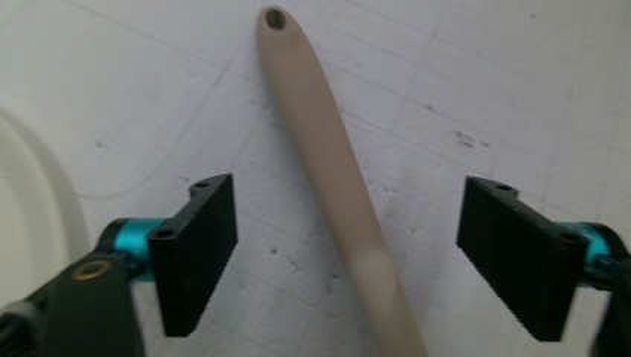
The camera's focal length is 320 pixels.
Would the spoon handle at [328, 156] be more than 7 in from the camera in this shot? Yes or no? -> no
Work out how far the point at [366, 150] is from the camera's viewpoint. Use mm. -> 140 mm
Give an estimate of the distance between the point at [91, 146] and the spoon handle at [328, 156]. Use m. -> 0.099 m
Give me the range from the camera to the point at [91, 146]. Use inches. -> 5.3 in
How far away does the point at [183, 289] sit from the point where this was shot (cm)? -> 6.8 cm
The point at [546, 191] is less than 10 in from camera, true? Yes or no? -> yes
